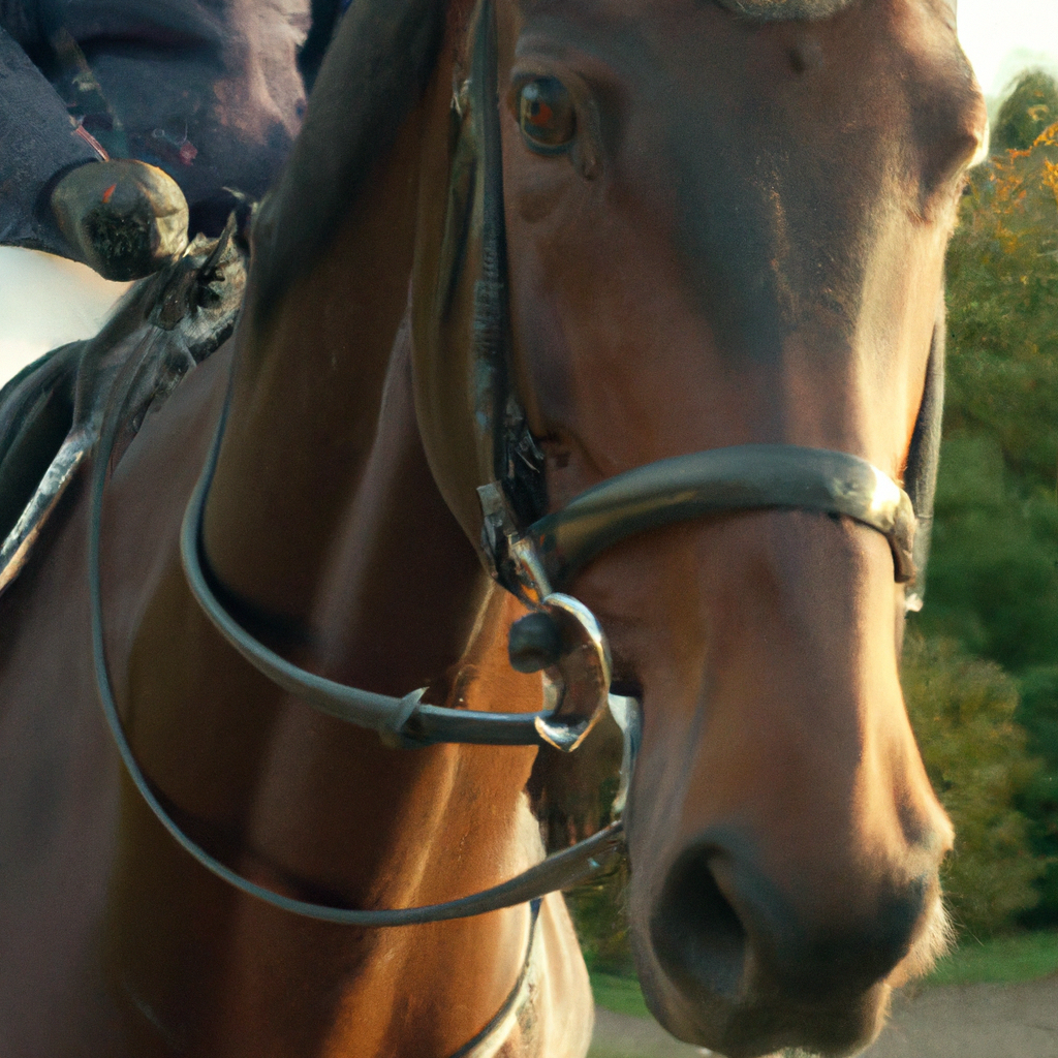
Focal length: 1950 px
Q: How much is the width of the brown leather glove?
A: 102 mm.
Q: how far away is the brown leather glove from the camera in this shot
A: 1368 mm.
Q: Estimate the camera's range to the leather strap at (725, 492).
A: 898 mm.
